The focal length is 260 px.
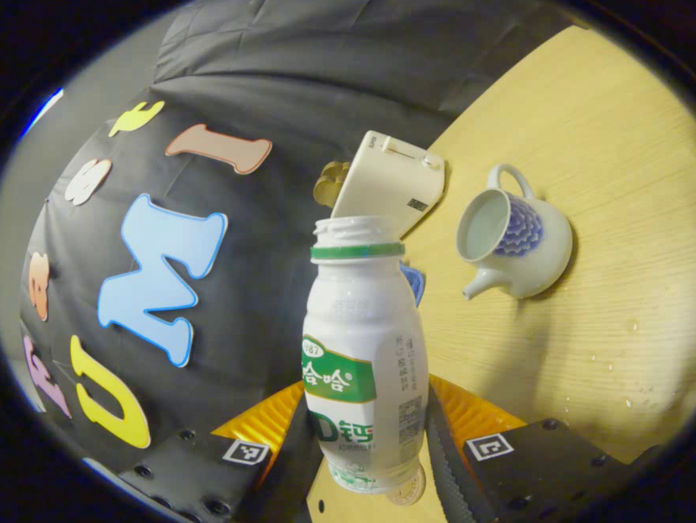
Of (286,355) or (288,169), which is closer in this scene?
(286,355)

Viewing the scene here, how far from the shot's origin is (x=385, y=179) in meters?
0.413

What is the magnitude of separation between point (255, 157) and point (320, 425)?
2.347 ft

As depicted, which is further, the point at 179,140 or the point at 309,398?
the point at 179,140

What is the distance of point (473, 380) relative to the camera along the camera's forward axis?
0.213 m

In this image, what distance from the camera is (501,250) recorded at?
0.155 metres

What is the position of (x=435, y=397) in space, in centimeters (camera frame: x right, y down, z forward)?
(4.1, 7.3, 9.8)

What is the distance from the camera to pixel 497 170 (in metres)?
0.184

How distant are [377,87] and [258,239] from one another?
642mm

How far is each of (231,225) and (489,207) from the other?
53.8 centimetres

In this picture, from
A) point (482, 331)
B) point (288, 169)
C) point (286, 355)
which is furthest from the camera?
point (288, 169)

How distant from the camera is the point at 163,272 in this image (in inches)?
18.75

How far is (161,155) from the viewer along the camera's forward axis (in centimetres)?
56.1

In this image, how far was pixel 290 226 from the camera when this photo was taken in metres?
0.576

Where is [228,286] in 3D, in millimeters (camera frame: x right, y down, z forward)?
(-262, 61, 504)

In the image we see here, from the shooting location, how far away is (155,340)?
0.423 meters

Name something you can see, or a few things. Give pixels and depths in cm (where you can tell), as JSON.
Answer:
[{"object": "wooden table", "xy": [630, 217]}, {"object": "white-and-blue teapot", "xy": [515, 245], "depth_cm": 15.0}, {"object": "white plastic water bottle", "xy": [364, 336]}]

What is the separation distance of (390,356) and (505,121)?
450mm
